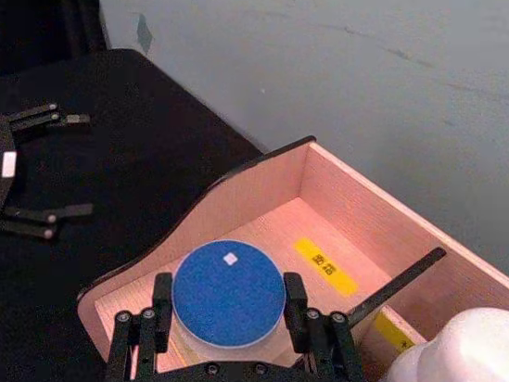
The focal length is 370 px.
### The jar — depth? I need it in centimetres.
15.2 centimetres

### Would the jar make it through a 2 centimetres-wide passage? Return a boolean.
False

